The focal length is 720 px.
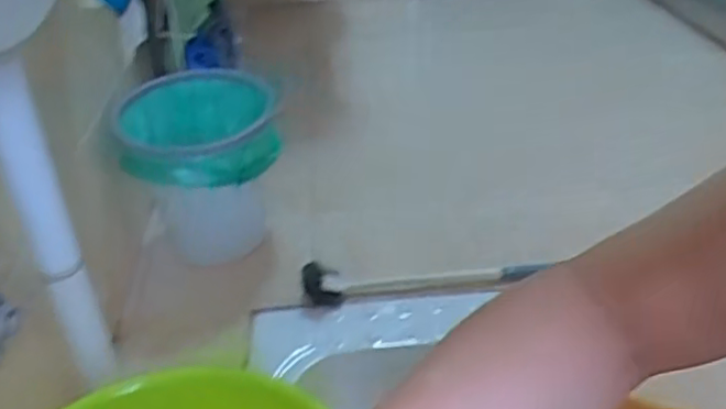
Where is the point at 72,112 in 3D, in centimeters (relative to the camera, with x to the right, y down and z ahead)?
(-43.2, -13.7, 107.2)

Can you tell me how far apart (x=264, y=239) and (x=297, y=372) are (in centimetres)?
26.4

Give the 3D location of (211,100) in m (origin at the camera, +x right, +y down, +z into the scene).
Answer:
(-0.266, -0.183, 1.266)

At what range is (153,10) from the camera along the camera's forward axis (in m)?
1.387

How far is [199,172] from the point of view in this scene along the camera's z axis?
1105 mm

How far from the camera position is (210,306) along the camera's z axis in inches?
53.01

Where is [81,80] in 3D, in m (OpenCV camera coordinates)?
(-0.401, -0.177, 1.029)

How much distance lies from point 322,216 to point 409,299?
1.114 feet

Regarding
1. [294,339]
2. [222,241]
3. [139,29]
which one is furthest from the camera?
[222,241]

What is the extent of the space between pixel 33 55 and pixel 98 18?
12.1cm

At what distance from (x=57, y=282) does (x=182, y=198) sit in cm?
39.0

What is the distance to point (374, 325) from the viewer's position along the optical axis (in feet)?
3.776

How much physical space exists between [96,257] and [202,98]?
0.330 meters

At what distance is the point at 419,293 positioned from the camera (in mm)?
1197

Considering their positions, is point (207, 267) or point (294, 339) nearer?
point (294, 339)

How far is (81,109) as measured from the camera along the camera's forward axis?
107.1cm

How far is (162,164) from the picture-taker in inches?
42.46

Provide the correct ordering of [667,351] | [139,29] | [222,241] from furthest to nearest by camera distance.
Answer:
[222,241] > [139,29] > [667,351]

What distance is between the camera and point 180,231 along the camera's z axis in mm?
1243

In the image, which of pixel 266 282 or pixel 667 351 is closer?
pixel 667 351

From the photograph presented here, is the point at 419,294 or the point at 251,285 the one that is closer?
the point at 419,294

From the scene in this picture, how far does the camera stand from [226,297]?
52.99 inches

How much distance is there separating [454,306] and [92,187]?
2.016 ft
